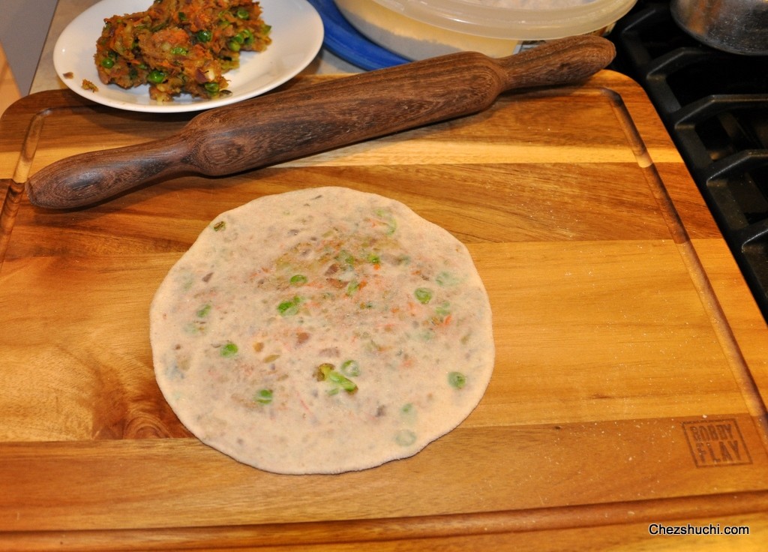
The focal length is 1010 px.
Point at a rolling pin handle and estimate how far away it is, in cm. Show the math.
Pixel: (104, 172)
Edge pixels: (28, 194), (187, 150)
Span in the image = √((187 - 28)² + (194 - 150)²) = 165 px
Real span ≈ 10.2 cm
Distance = focal length · real span / span in the image = 1010 · 10.2 / 165 = 62.4 cm
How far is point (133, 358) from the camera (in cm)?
57.3
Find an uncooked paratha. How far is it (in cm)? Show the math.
Pixel: (321, 332)
Edge pixels: (151, 337), (489, 325)
Span in the image = √((489 - 151)² + (337 - 325)²) = 338 px
Real span ≈ 19.5 cm
Distance = focal length · real span / span in the image = 1010 · 19.5 / 338 = 58.3 cm
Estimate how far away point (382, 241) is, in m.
0.625
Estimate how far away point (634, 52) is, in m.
0.766
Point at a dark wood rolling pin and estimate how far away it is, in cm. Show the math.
Pixel: (316, 119)
Edge pixels: (26, 188), (611, 45)
Span in the image = √((611 - 26)² + (188 - 45)²) = 602 px
Real span ≈ 38.9 cm
Distance = focal length · real span / span in the image = 1010 · 38.9 / 602 = 65.3 cm
